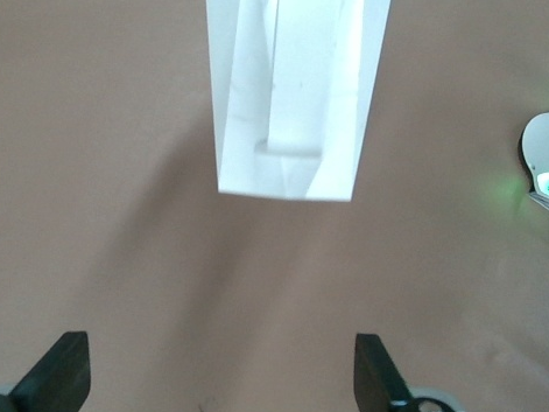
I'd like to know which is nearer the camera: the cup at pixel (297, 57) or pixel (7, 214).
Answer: The cup at pixel (297, 57), it seems.
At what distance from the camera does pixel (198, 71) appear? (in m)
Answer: That's 0.700 m.
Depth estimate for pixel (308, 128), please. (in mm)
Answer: Close to 254 mm.
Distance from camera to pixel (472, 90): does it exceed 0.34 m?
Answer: Yes.
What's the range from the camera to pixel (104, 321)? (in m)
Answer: Somewhere near 0.607 m.
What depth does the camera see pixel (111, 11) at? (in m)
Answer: Its depth is about 0.684 m.
